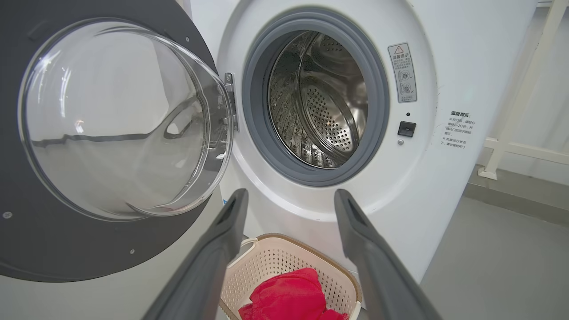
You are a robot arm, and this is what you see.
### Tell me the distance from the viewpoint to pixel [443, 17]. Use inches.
10.1 in

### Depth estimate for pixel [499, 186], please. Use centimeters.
95.1 cm

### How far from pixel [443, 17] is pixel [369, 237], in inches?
13.0 in

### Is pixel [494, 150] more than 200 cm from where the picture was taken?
no

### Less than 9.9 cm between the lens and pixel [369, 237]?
yes

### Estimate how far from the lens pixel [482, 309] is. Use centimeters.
56.1 cm

